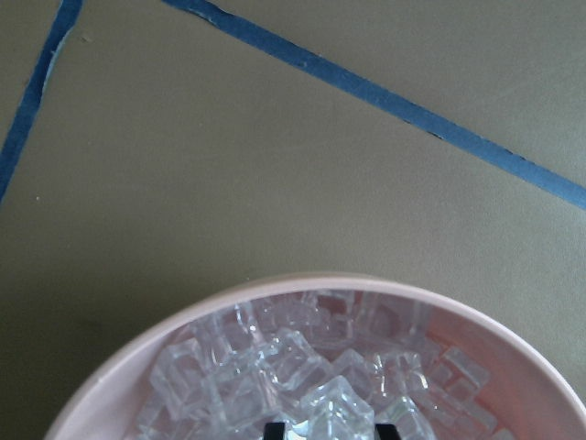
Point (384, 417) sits 177mm from the camera.
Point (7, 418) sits 232mm from the camera.
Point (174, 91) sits 213mm from the camera.
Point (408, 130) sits 219mm from the camera.
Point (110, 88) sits 212mm from the camera.
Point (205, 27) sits 209mm from the camera.
